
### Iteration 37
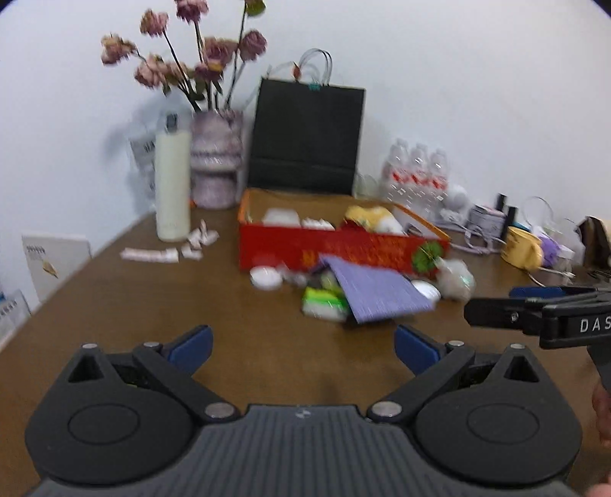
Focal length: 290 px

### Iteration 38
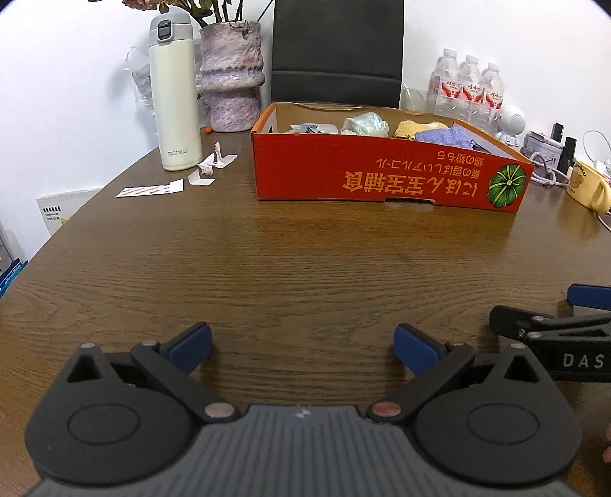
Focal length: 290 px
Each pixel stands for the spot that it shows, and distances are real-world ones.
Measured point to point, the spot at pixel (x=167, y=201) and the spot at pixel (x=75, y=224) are 5.1 inches apart.
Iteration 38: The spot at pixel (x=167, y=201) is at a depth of 11.6 inches.
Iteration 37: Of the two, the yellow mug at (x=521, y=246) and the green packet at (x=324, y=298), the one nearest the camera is the green packet.
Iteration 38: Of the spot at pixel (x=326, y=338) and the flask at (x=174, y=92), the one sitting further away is the flask at (x=174, y=92).
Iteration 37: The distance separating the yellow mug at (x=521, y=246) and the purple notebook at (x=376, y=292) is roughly 19.2 inches.
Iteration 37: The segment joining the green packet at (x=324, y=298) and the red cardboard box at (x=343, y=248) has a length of 4.0 inches.
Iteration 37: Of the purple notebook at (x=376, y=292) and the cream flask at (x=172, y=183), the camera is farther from the cream flask.
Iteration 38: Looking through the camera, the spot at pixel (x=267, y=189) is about 11.1 inches away.
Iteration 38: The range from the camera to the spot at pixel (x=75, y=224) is 10.3 inches.
